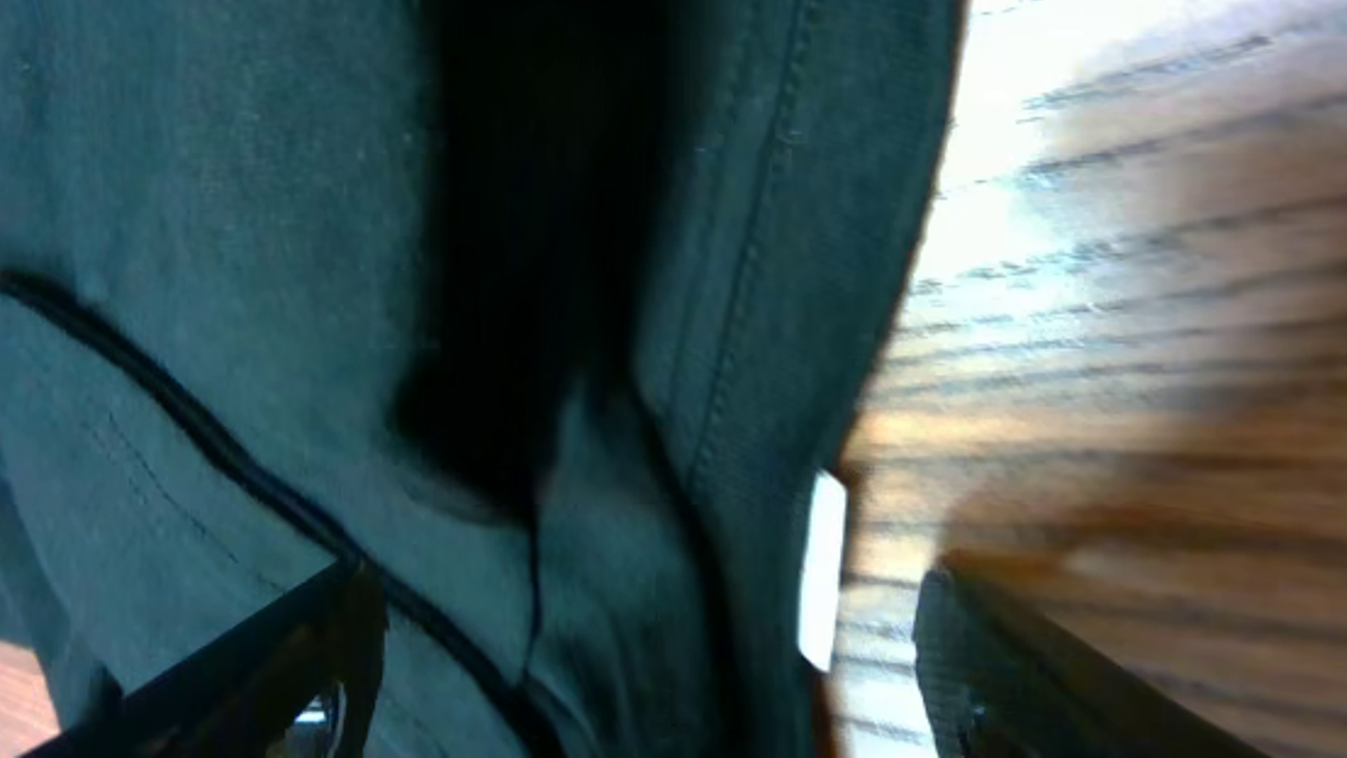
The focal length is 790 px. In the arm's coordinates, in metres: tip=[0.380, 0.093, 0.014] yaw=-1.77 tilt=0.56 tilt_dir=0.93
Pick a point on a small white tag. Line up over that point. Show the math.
Small white tag: pixel (826, 522)
Spot straight below the gripper: (698, 557)
Gap right in the image ≈ 0.014 m
Gap up in the image ≈ 0.005 m
Image right, in the arm's axes = (cos(yaw), sin(yaw)) = (cos(-1.77), sin(-1.77)) = (-0.198, -0.980)
Image up, in the arm's axes = (-sin(yaw), cos(yaw)) = (0.980, -0.198)
Move = gap right × image right + gap up × image up = 0.014 × (-0.198, -0.980) + 0.005 × (0.980, -0.198) = (0.002, -0.015) m
New position = tip + move = (0.380, 0.093) + (0.002, -0.015) = (0.382, 0.078) m
Length of the move = √(0.002² + (-0.015)²) = 0.015 m
Lined up already (within 0.02 m)? 0.015 < 0.02, so yes
